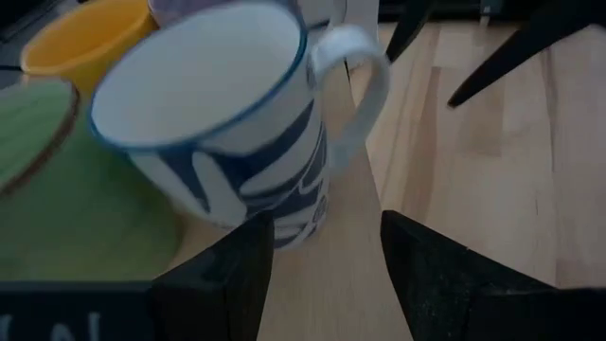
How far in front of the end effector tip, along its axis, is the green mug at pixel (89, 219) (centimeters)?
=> The forward offset of the green mug at pixel (89, 219) from the gripper's fingertips along the tool axis is 1.6 cm.
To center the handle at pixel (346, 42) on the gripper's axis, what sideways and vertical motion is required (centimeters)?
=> The in-plane displacement from the gripper axis to the handle at pixel (346, 42) amounts to 0.5 cm right and 6.2 cm up.
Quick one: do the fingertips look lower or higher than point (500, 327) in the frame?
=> The fingertips are higher in the frame.
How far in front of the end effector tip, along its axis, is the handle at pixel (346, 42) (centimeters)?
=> The forward offset of the handle at pixel (346, 42) from the gripper's fingertips along the tool axis is 2.7 cm.
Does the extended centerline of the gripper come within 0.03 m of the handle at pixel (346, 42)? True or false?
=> false
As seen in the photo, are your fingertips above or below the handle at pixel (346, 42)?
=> The fingertips appear below the handle at pixel (346, 42) in the photo.
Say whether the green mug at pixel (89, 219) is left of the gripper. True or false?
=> true
